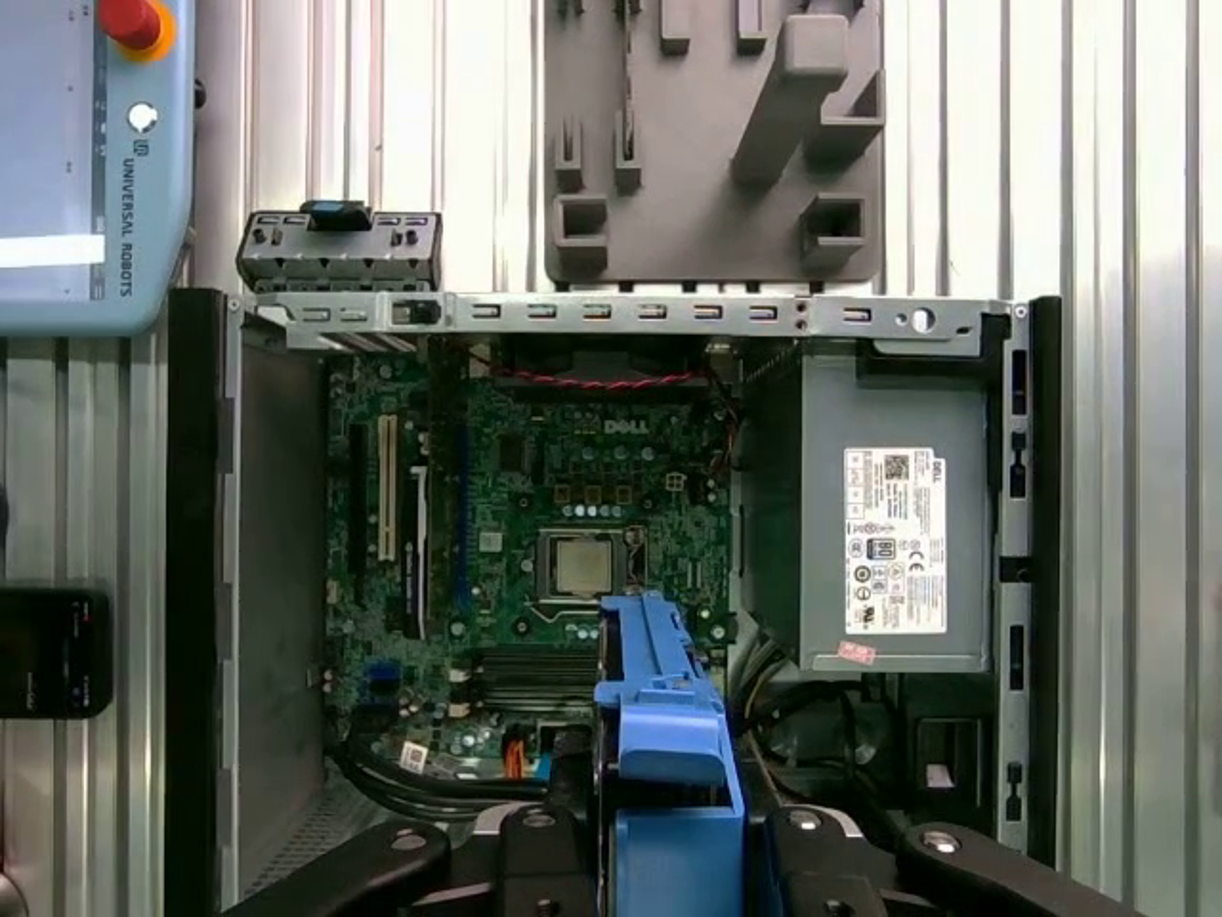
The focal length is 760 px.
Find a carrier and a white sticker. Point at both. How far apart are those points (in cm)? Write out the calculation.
Carrier: pixel (667, 717), depth ≈ 13.0 cm
White sticker: pixel (898, 537), depth ≈ 31.4 cm
Gap in the image plane ≈ 11.1 cm
Depth gap = 31.4 - 13.0 = 18.4 cm
Total distance = √(gap in the image plane² + depth gap²) = √(11.1² + 18.4²) = 21.5 cm
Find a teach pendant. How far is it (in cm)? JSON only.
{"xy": [77, 155], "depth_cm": 43.9}
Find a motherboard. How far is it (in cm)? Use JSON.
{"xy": [556, 518], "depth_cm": 45.4}
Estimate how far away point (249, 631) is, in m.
0.32
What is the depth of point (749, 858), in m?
0.12
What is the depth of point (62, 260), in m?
0.44
